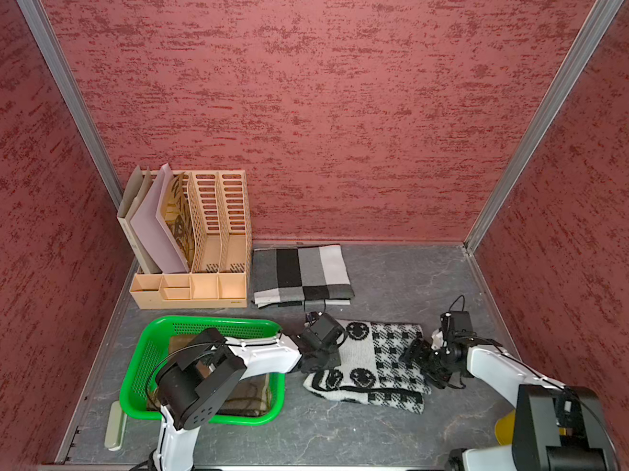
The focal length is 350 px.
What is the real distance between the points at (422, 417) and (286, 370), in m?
0.415
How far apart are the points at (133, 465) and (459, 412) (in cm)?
77.9
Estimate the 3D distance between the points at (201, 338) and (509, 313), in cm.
97.8
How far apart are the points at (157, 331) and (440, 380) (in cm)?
71.5
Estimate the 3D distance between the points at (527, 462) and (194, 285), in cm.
87.3
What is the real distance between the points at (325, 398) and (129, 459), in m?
0.476
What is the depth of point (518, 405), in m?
0.485
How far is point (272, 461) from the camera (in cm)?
79.2
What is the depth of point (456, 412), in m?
0.867
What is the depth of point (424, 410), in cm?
84.8
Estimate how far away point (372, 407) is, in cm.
86.7
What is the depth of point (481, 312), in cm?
106.5
